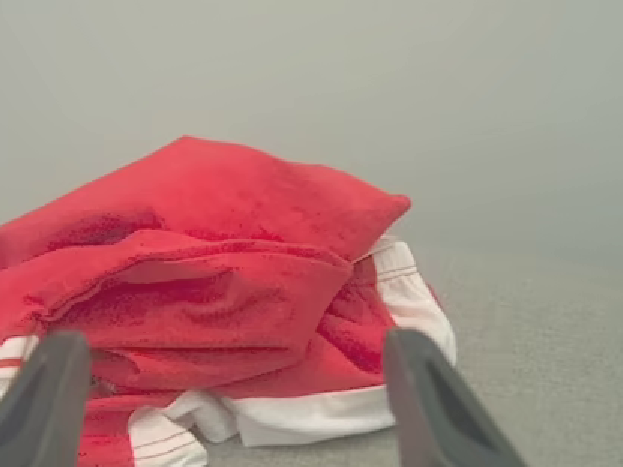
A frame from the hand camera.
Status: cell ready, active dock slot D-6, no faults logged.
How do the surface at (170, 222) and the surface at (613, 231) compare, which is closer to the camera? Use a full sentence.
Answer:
Checking the surface at (170, 222) against the surface at (613, 231), the one with less depth is the surface at (170, 222).
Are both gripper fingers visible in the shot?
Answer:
Yes, one finger shows at the lower left and the other at the lower right.
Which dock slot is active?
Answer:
Dock slot D-6
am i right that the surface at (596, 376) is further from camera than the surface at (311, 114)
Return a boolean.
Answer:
False
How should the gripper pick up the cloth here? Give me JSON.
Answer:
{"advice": "pinch a raised fold, close gently and lift slowly so the fabric can unfold"}
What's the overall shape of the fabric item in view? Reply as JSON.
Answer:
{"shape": "irregular crumpled heap with folds"}
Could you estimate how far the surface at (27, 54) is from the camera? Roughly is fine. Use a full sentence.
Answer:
Looking through the camera, the surface at (27, 54) is about 838 mm away.
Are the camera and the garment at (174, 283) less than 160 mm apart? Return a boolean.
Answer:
False
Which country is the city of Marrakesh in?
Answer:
Marrakesh is in Morocco.
